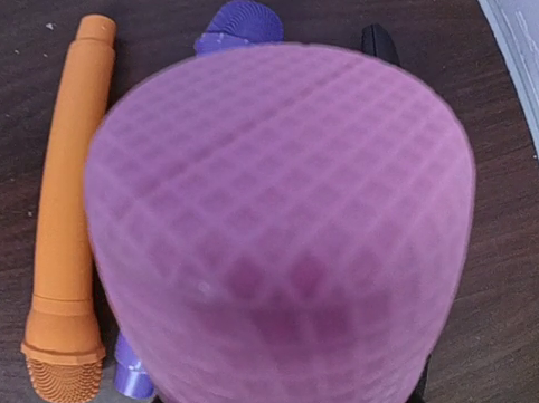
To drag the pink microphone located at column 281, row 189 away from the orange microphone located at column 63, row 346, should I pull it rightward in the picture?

yes

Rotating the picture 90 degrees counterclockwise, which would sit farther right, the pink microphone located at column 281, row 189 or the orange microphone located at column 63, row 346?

the orange microphone

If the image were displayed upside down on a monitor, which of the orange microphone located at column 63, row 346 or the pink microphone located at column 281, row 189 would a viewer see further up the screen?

the orange microphone

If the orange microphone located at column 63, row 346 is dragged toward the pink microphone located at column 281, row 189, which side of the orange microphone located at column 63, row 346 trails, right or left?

left

